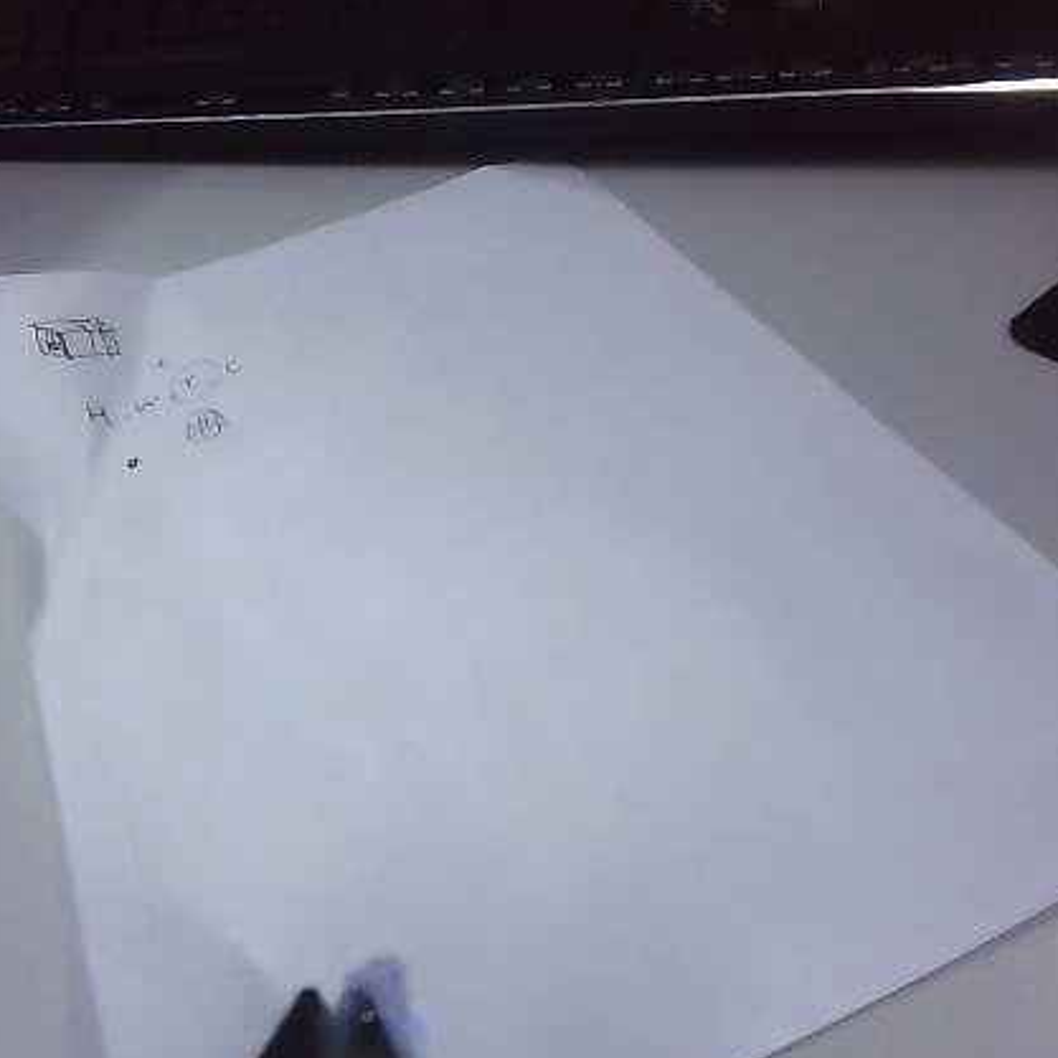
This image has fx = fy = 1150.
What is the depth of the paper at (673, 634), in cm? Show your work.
Actual size ≈ 21.7 cm
Endpoints: (55, 761), (1042, 559)
Apparent size = √((1042 - 55)² + (761 - 559)²) = 1007 px
Distance from the camera = focal length × actual size / apparent size = 1150 × 21.7 / 1007 = 24.8 cm
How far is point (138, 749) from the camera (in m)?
0.246
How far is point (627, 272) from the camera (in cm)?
34.8
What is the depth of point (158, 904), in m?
0.220
